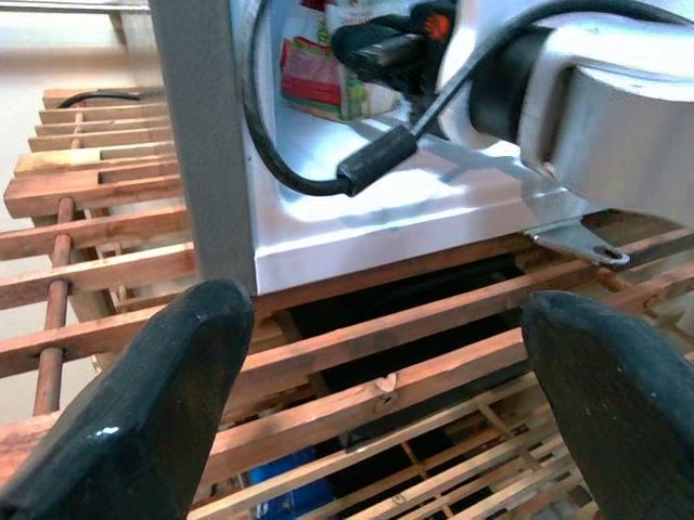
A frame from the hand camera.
Input: Could you tell me how far apart the surface at [483, 221] and the surface at [7, 451] really are in mm?
Output: 212 millimetres
Input: how much behind the surface at [241, 191] is the surface at [504, 307]
In mm, please.
Output: The surface at [504, 307] is farther by 52 millimetres.
Input: How far away does the surface at [63, 101] sit from the point where this was shot in mm?
Output: Somewhere near 444 millimetres.
